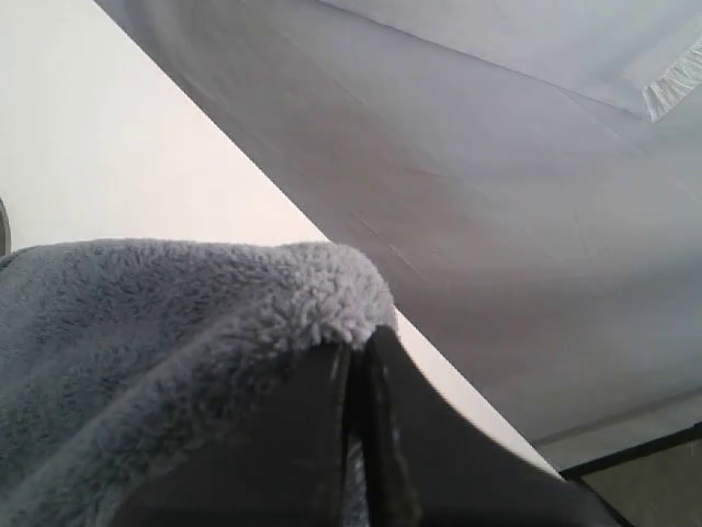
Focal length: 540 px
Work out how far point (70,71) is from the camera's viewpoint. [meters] 0.58 m or so.
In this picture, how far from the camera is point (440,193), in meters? It's about 1.12 m away.
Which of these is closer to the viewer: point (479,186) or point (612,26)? Point (612,26) sits closer.
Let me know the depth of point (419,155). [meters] 1.10 m, roughly.
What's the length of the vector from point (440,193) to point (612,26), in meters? Just about 0.43 m.
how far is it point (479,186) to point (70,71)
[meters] About 0.75 m.
